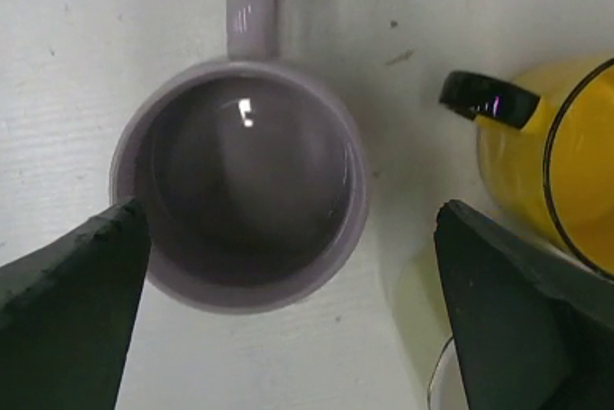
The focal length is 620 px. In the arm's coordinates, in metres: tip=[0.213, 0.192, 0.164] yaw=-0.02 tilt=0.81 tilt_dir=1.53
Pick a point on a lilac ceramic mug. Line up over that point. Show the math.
Lilac ceramic mug: at (241, 159)
Where the gripper would land: (288, 152)
Error right in the picture ~ -0.022 m
Error up in the picture ~ -0.002 m
Picture right, in the arm's axes = (cos(yaw), sin(yaw)) = (cos(-0.02), sin(-0.02)) = (1.000, -0.020)
Picture up, in the arm's axes = (-sin(yaw), cos(yaw)) = (0.020, 1.000)
Move = error right * picture right + error up * picture up = -0.022 * (1.000, -0.020) + (-0.002) * (0.020, 1.000) = (-0.022, -0.002) m
Goal = tip + move = (0.213, 0.192) + (-0.022, -0.002) = (0.191, 0.190) m
Distance to move = sqrt((-0.022)**2 + (-0.002)**2) = 0.022 m
Already lined up (within 0.02 m)? 0.022 >= 0.02, so no
